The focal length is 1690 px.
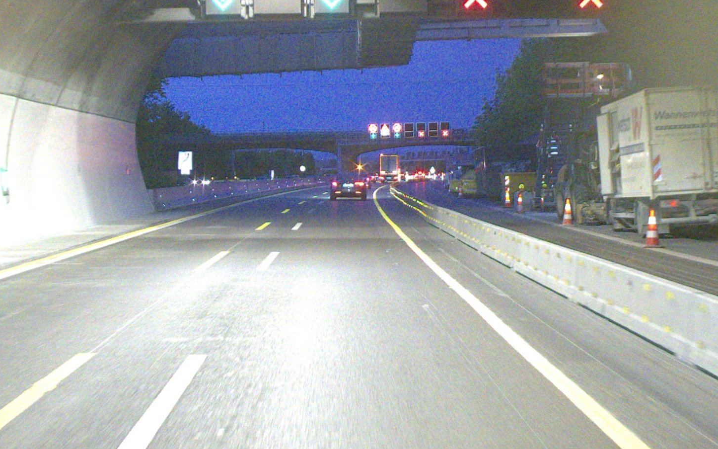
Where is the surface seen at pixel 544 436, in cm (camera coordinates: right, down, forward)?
(108, 122, 984)

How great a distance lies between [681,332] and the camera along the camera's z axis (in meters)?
13.7

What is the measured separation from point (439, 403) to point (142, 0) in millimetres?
29302

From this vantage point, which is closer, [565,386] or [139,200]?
[565,386]

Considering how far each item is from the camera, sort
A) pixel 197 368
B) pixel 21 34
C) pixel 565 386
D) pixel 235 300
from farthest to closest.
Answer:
pixel 21 34
pixel 235 300
pixel 197 368
pixel 565 386

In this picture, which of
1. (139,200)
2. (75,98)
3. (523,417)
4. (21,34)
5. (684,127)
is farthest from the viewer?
(139,200)

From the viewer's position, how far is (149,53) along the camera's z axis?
45.8 metres

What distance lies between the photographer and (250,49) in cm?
5972

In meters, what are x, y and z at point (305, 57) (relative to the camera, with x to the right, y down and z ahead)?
(-1.87, -5.79, 59.05)

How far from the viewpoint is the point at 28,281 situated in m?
23.0

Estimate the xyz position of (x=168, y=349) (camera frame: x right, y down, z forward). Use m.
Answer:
(-1.63, 1.05, 14.41)

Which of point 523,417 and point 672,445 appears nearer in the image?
point 672,445

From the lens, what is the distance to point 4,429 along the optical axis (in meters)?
9.93

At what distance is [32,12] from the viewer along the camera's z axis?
100 feet

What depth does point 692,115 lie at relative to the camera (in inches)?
1381

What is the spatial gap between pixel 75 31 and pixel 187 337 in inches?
811

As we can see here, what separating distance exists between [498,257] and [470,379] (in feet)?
56.0

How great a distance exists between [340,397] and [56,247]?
21023 millimetres

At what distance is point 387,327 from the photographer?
1660 centimetres

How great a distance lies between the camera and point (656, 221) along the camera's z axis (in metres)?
37.1

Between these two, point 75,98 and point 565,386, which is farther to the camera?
point 75,98

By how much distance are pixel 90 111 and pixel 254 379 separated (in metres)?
30.5

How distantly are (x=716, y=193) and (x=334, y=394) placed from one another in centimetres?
2465
